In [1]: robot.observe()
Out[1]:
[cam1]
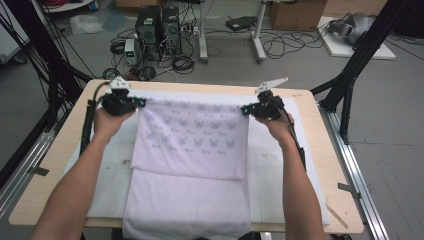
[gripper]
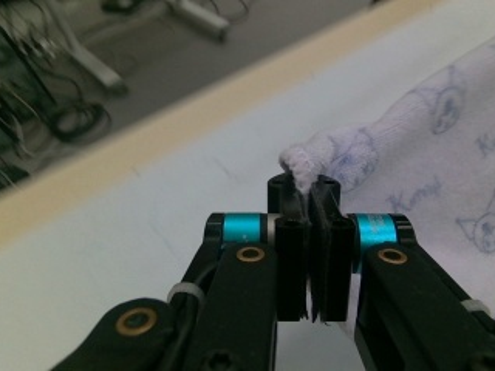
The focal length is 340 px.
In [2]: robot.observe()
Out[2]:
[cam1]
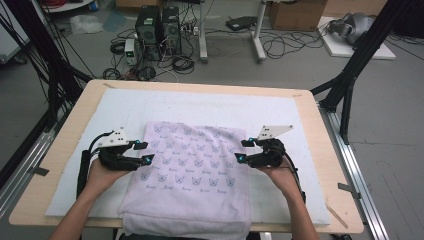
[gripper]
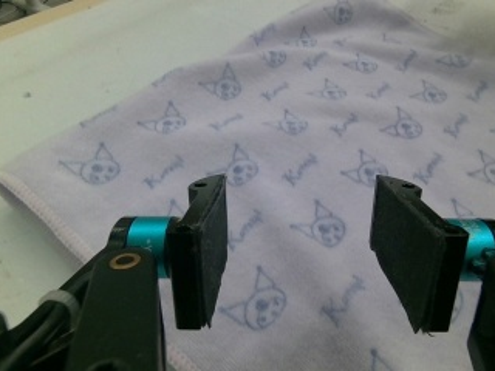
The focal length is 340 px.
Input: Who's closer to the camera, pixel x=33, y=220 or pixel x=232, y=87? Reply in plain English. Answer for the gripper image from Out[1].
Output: Pixel x=33, y=220 is closer to the camera.
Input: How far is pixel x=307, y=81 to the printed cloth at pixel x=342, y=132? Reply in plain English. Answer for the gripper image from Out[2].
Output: Roughly 2.4 in in a straight line.
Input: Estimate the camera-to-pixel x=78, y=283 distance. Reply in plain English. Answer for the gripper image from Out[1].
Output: Approximately 9.2 in.
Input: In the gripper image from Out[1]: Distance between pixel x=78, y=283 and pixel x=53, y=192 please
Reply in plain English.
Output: I'd say 4.2 in.
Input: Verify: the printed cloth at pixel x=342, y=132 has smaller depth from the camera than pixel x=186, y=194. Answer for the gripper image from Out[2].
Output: No
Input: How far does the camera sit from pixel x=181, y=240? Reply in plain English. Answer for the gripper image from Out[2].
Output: I'd estimate 2.9 in.
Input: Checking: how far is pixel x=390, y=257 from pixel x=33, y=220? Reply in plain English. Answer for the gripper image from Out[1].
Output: About 11.7 in.
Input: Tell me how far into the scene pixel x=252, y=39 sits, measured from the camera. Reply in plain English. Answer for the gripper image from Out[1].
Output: Estimated at 63.0 in.
